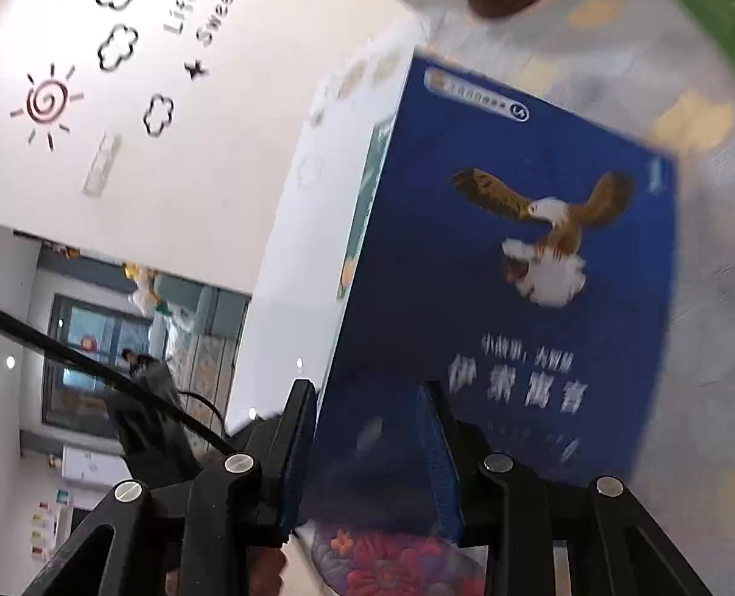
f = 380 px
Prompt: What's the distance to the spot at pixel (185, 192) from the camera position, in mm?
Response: 1296 millimeters

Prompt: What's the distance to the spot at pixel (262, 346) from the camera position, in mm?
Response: 580 millimeters

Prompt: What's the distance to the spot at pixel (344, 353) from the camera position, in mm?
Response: 145 millimeters

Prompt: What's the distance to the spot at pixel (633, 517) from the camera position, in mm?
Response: 54 millimeters

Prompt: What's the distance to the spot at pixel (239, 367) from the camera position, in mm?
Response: 653 millimeters

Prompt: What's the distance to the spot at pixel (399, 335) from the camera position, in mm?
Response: 147 millimeters

